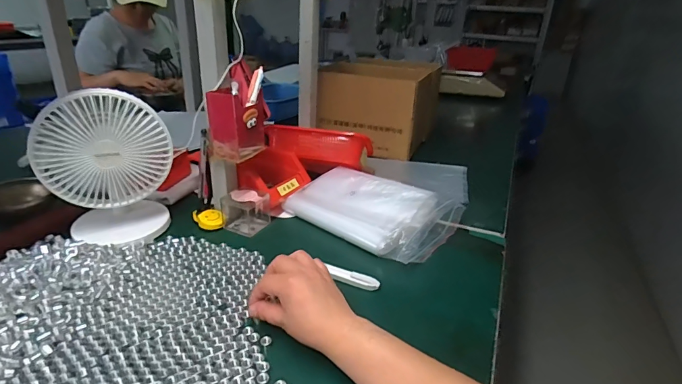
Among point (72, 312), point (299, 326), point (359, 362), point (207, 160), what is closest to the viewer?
point (359, 362)

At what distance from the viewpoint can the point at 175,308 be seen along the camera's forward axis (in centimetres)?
47.1

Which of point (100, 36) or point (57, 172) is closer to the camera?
point (57, 172)

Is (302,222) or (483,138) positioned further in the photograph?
(483,138)

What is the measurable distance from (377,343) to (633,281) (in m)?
1.874

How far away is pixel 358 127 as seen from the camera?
3.133ft

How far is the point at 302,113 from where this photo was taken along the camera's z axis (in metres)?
0.887

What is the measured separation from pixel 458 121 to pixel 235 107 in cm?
148.0

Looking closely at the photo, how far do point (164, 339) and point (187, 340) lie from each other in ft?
0.081

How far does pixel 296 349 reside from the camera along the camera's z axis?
1.369 feet

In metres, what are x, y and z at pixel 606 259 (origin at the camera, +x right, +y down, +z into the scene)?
(1.330, 0.340, 2.006)

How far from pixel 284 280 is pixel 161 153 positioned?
302 millimetres

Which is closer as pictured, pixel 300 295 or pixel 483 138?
pixel 300 295

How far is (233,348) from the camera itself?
1.379 feet

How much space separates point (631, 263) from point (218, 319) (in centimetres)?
204.5

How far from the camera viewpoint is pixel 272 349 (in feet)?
1.380

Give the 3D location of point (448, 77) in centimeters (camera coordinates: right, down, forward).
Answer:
(44.9, -47.8, 166.9)

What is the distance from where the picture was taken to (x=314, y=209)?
0.676m

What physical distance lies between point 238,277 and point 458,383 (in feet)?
1.012

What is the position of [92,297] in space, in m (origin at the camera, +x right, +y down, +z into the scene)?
(-0.299, 0.126, 0.481)

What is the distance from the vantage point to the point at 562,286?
224.3 cm

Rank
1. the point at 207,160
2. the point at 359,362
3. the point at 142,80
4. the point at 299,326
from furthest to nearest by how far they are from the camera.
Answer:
the point at 142,80 → the point at 207,160 → the point at 299,326 → the point at 359,362

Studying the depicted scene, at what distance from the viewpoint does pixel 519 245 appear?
8.485 ft
